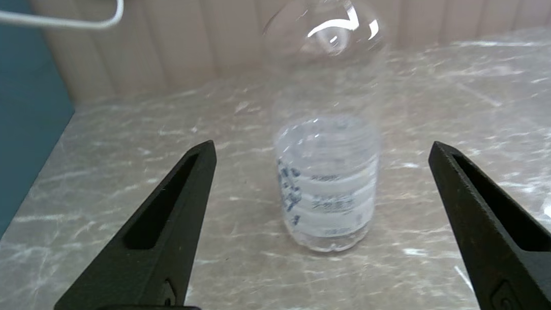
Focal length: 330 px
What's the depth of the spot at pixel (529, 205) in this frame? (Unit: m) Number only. 0.253
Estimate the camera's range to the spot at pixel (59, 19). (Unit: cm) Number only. 43.0
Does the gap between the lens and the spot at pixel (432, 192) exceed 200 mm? yes
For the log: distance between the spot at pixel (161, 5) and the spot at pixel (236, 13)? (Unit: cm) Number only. 9.7
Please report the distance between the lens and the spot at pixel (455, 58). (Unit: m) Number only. 0.541
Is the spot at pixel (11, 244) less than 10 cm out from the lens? no
